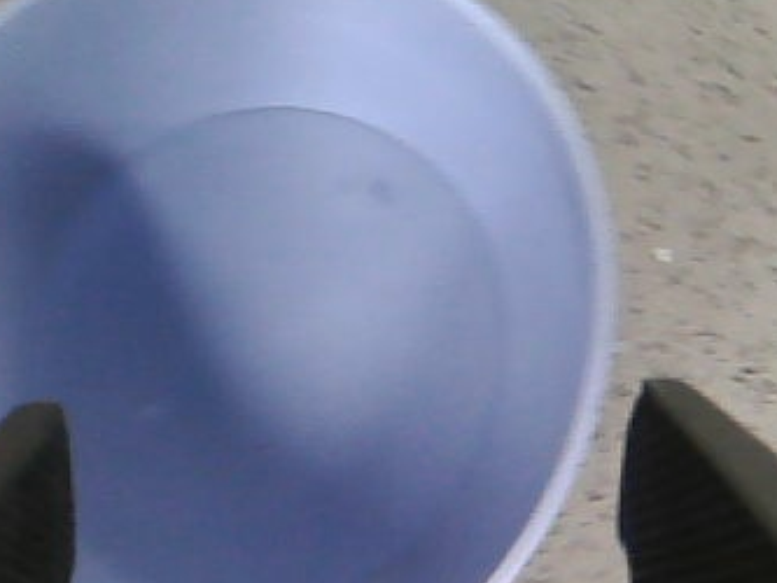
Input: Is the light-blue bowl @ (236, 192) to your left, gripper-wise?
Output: Yep
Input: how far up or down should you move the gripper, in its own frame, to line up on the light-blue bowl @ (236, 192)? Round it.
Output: Down 3 centimeters
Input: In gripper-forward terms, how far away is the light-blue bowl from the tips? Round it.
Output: Around 16 centimeters
